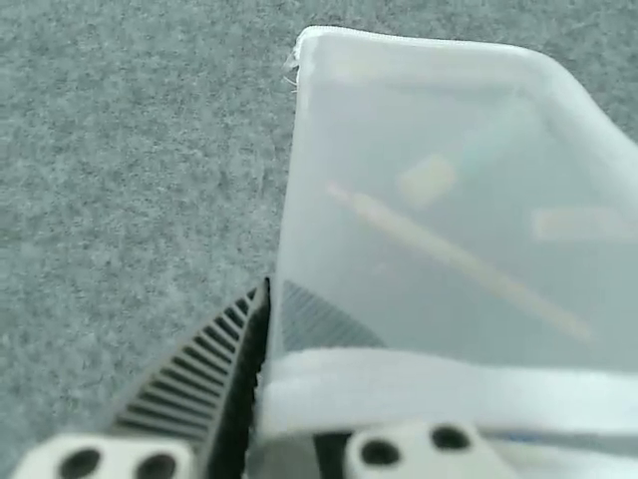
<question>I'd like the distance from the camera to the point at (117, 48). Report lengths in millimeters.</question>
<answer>257 millimeters</answer>
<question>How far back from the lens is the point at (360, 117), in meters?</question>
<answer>0.201 meters</answer>
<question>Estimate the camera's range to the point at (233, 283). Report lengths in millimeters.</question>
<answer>218 millimeters</answer>
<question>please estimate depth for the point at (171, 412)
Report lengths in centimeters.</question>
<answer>6.6 centimeters</answer>
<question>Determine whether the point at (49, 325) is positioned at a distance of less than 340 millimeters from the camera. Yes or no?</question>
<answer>Yes</answer>
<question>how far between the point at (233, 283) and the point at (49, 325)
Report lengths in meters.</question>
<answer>0.088 meters</answer>
